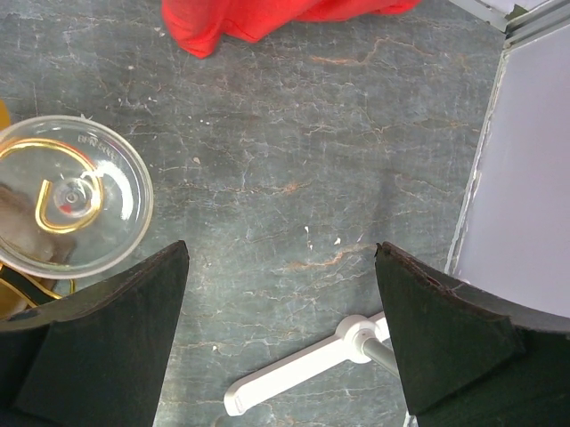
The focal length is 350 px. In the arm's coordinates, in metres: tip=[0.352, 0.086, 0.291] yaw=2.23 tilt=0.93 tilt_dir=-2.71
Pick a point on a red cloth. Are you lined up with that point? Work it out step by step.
Red cloth: at (197, 22)
Where the gripper would land if lowered straight down: (214, 229)
Error right in the image ≈ -0.025 m
Error up in the image ≈ 0.201 m
Image right, in the arm's axes = (cos(yaw), sin(yaw)) = (cos(2.23), sin(2.23)) = (-0.612, 0.790)
Image up, in the arm's axes = (-sin(yaw), cos(yaw)) = (-0.790, -0.612)
Move = error right · image right + error up · image up = -0.025 · (-0.612, 0.790) + 0.201 · (-0.790, -0.612) = (-0.143, -0.143) m
Target = tip + move = (0.352, 0.086) + (-0.143, -0.143) = (0.209, -0.057) m
Distance to move = √((-0.143)² + (-0.143)²) = 0.202 m
Lined up (within 0.02 m)? 0.202 ≥ 0.02, so no
